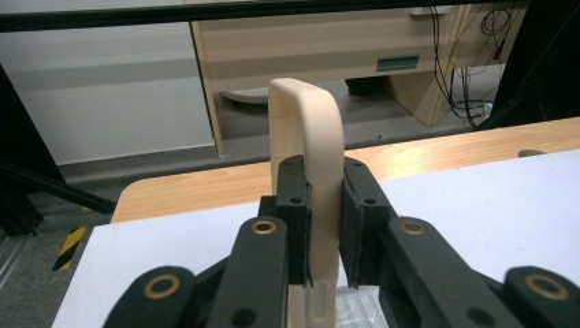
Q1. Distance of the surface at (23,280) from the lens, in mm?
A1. Estimated at 992 millimeters.

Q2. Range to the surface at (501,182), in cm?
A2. I'd say 33.7 centimeters.

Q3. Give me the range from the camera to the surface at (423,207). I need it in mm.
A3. Around 310 millimeters.

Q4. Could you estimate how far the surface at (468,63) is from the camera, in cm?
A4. 149.0 centimeters from the camera.

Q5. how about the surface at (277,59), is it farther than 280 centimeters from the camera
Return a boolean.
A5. false

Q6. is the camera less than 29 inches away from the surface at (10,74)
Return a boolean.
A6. false

